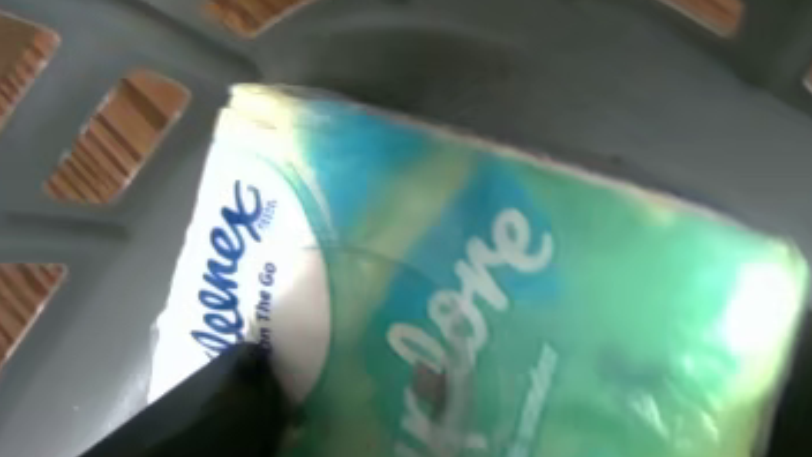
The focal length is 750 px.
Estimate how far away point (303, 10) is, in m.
0.109
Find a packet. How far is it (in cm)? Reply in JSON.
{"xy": [522, 321], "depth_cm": 7.9}
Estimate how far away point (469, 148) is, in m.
0.086
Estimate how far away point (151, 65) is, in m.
0.096
